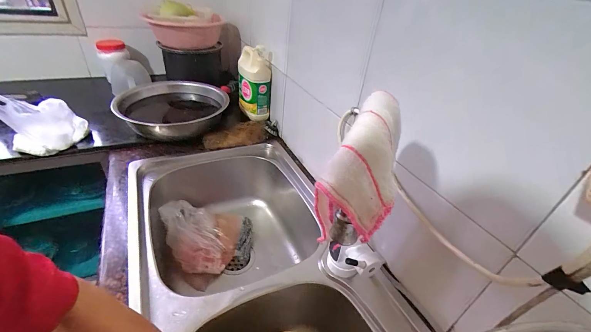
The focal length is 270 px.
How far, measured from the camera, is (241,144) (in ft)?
2.756

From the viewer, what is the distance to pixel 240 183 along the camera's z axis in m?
0.949

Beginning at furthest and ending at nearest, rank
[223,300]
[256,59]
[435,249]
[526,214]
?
[256,59]
[223,300]
[435,249]
[526,214]

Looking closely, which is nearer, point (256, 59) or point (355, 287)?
point (355, 287)

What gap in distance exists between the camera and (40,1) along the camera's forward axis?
99.2 cm

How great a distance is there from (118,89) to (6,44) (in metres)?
0.494

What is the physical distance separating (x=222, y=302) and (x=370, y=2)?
0.649 metres

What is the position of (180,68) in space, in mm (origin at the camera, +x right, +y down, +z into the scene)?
(-519, -442, 1243)

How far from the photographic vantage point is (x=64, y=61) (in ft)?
3.705

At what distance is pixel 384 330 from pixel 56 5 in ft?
4.792

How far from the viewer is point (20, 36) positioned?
108.8 centimetres

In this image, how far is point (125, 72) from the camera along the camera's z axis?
1.040m

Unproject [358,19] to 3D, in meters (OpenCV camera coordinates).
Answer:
(0.153, -0.354, 0.663)

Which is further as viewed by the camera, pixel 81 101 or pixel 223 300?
pixel 81 101

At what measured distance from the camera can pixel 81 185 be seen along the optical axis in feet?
3.147

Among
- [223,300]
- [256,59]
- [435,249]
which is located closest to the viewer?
[435,249]

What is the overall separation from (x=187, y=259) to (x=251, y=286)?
27.8cm

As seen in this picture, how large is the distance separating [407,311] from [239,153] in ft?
1.925

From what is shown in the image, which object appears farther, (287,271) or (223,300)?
(287,271)

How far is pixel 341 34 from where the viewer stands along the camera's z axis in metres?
0.749

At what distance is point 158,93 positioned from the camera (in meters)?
0.990

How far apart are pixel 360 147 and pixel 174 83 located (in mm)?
929

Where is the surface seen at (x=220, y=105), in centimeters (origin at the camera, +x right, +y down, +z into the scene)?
(-26.2, -21.2, 96.4)
